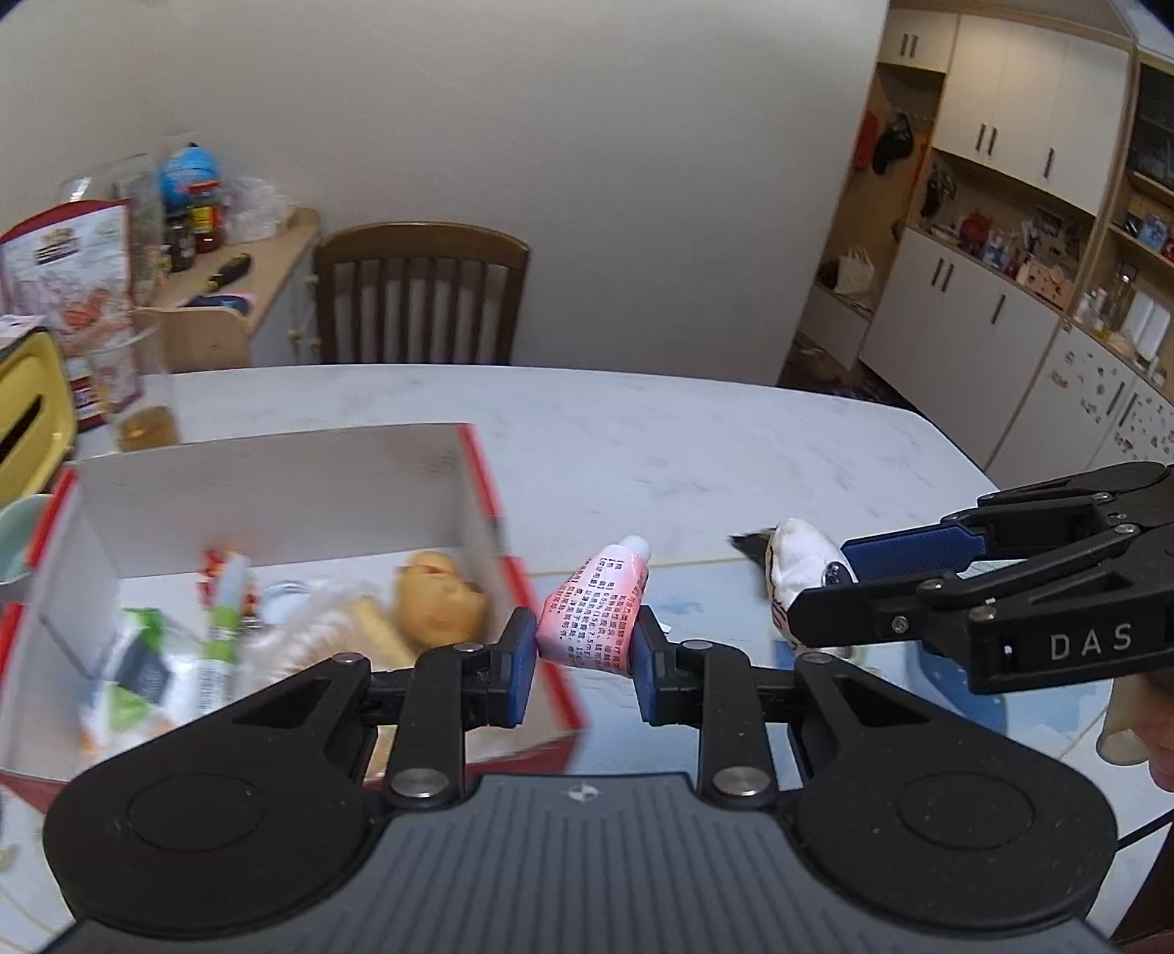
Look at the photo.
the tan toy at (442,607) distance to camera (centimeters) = 28.8
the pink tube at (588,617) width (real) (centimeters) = 2.4
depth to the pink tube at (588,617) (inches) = 5.7
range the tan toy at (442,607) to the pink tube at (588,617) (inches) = 6.5
